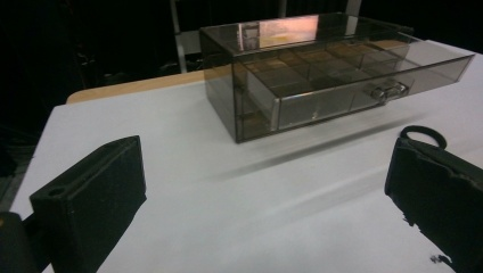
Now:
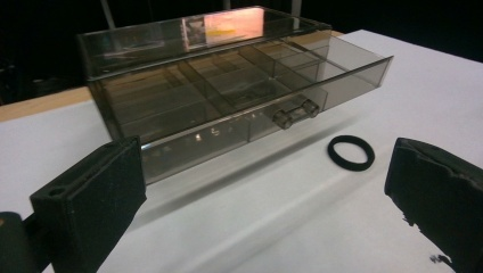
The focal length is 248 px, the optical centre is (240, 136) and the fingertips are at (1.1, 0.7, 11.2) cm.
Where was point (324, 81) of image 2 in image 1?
[412, 69]
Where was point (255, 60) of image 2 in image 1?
[343, 55]
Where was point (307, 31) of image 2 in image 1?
[388, 33]
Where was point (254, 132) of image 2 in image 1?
[355, 104]
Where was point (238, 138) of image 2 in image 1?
[343, 106]
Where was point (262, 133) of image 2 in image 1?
[360, 106]
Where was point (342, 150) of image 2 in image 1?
[414, 137]
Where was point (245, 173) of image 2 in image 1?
[328, 147]
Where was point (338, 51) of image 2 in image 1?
[419, 50]
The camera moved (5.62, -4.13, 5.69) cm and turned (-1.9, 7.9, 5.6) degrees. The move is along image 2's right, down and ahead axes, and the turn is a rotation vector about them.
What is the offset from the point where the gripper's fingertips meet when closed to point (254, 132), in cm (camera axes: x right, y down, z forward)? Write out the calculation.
In image 1: (355, 104)
Lens distortion: small
With the camera's turn undone = (355, 104) rotated by (1.9, -7.9, -5.6) degrees = (312, 88)
Disparity in x = 312 - 254 = 58 px
Pixels from centre = 312 - 240 = 72 px
Depth = (focal length * move right - pixels from centre * move ahead) / disparity = (248 * 5.62 - 72 * 5.69) / 58 = (1393.76 - 409.68) / 58 = 984.08 / 58 = 17.0 cm
Right of the camera = (x - centre x) * depth / focal length = (254 - 240) * 17.0 / 248 = 1.0 cm
Down from the camera = (y - centre y) * depth / focal length = (132 - 136) * 17.0 / 248 = -0.3 cm
Offset = (right, down, depth) - fingertips = (1.0, -0.3, 17.0) - (1.1, 0.7, 11.2) = (-0.1, -1.0, 5.8) cm
Is that point where the fingertips would close? no
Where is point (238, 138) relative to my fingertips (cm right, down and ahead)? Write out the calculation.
In image 1: (343, 106)
Lens distortion: small
With the camera's turn undone = (343, 106) rotated by (1.9, -7.9, -5.6) degrees = (302, 91)
Disparity in x = 302 - 238 = 64 px
Pixels from centre = 302 - 240 = 62 px
Depth = (focal length * move right - pixels from centre * move ahead) / disparity = (248 * 5.62 - 62 * 5.69) / 64 = (1393.76 - 352.78) / 64 = 1040.98 / 64 = 16.3 cm
Right of the camera = (x - centre x) * depth / focal length = (238 - 240) * 16.3 / 248 = -0.1 cm
Down from the camera = (y - centre y) * depth / focal length = (138 - 136) * 16.3 / 248 = 0.1 cm
Offset = (right, down, depth) - fingertips = (-0.1, 0.1, 16.3) - (1.1, 0.7, 11.2) = (-1.2, -0.6, 5.1) cm
Is that point where the fingertips would close? no
